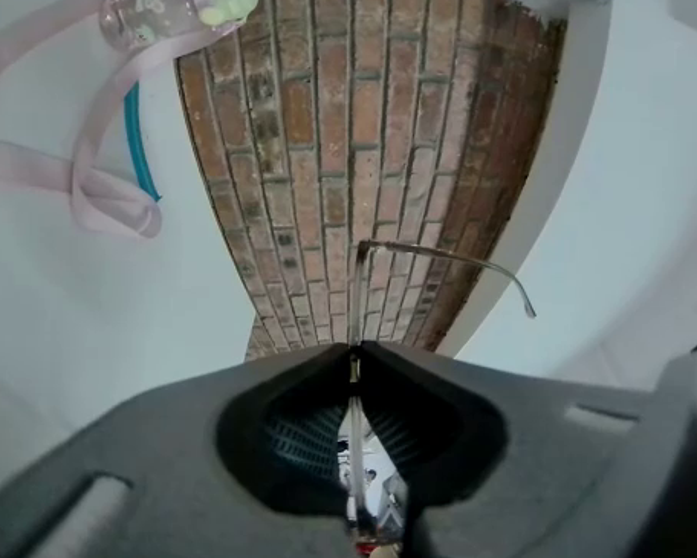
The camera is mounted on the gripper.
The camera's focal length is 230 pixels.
please estimate depth for pixel column 205, row 92
Tell me briefly.
Roughly 278 mm from the viewpoint.
depth from camera for pixel column 335, row 219
Tell me briefly.
It's about 498 mm away.
What's the distance to pixel column 379, row 100 from the camera position? Tell me briefly.
Roughly 313 mm.
what is distance of pixel column 236, row 83 to the camera
Tell me briefly.
274 mm.
Depth to pixel column 256, row 136, please. Tell me briefly.
Maybe 348 mm.
Could you check if pixel column 251, row 173 is closer to the camera than 200 mm? Return a boolean.
False
depth from camera for pixel column 324, row 118
Tell me briefly.
Maybe 333 mm.
How far would I have to move to get from pixel column 236, row 83 to pixel column 251, row 173 in a straight line? Tell me briefly.
~170 mm
